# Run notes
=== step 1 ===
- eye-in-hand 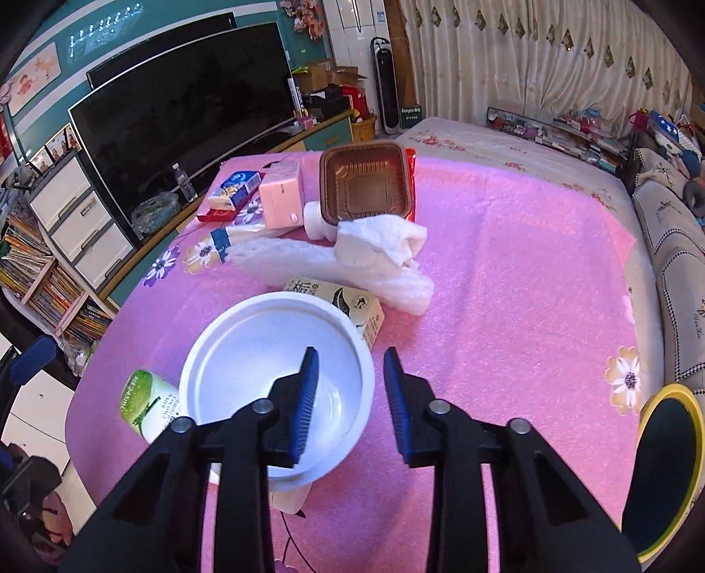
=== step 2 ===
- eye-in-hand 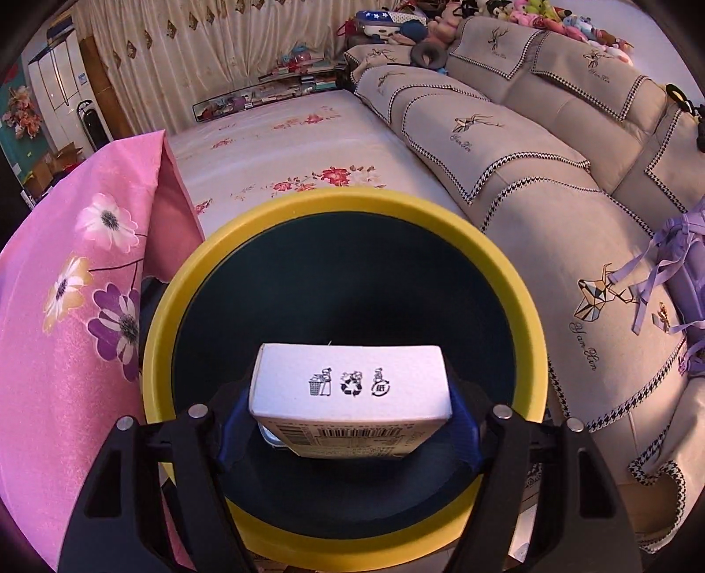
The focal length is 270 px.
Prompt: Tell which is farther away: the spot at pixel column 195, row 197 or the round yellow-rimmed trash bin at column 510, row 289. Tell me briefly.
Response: The spot at pixel column 195, row 197 is deeper.

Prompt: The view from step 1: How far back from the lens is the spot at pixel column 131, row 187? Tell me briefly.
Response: Depth: 1.02m.

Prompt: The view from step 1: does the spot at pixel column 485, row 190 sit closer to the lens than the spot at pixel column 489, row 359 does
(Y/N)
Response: N

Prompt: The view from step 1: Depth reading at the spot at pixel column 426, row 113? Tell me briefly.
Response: I'd estimate 2.27m.

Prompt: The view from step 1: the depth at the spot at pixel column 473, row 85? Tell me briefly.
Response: I'd say 1.81m.

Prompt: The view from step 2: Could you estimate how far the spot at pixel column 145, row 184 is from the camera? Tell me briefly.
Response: Estimated at 0.22m.

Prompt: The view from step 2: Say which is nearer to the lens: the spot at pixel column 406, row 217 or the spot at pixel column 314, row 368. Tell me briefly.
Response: The spot at pixel column 314, row 368, I think.

